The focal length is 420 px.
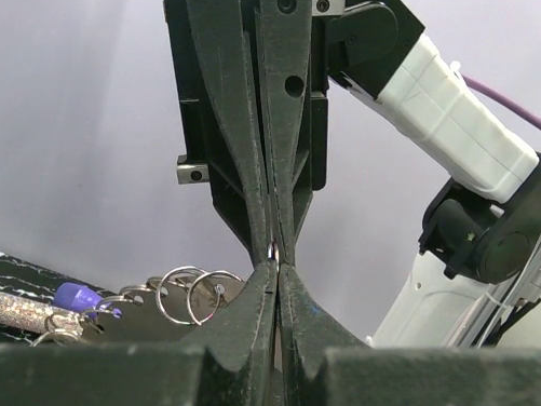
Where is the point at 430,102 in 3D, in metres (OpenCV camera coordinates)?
(0.121, -0.077, 0.320)

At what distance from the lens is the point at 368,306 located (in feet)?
2.54

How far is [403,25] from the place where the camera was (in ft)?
0.92

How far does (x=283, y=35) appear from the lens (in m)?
0.17

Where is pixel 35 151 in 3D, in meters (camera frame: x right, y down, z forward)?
(-0.385, -0.084, 0.702)

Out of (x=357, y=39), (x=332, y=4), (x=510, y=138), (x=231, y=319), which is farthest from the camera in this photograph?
(x=510, y=138)

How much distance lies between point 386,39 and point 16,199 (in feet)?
2.27

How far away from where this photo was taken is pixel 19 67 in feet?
2.20

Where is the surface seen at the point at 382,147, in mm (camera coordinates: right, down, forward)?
(183, -90, 687)

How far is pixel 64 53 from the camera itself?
26.09 inches

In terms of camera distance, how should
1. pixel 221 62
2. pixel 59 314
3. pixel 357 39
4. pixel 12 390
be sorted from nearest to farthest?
pixel 12 390, pixel 221 62, pixel 357 39, pixel 59 314

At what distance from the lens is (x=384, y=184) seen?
704mm

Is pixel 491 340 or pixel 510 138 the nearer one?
pixel 510 138

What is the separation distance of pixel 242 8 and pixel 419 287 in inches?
13.94

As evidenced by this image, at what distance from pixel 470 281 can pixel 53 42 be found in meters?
0.67

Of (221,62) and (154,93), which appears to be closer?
(221,62)

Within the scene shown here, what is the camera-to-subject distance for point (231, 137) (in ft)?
0.55

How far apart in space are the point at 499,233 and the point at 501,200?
0.03 m

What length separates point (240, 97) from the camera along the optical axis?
172 mm

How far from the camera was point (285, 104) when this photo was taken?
0.17 metres

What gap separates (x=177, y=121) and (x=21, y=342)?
38.2 centimetres

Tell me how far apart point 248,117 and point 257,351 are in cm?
11.4

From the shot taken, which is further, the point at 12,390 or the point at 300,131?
the point at 300,131
